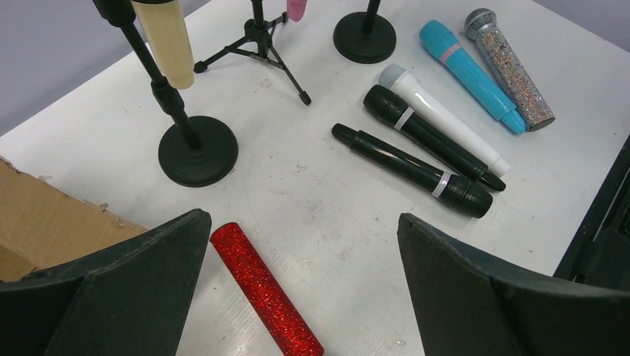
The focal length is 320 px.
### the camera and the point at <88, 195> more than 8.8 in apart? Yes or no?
yes

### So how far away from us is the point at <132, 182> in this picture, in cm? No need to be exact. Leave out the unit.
44

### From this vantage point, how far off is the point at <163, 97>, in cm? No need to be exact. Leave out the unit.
33

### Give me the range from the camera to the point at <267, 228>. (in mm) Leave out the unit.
427

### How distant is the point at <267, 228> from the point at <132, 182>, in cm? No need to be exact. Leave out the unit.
20

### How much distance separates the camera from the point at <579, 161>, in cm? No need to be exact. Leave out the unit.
49

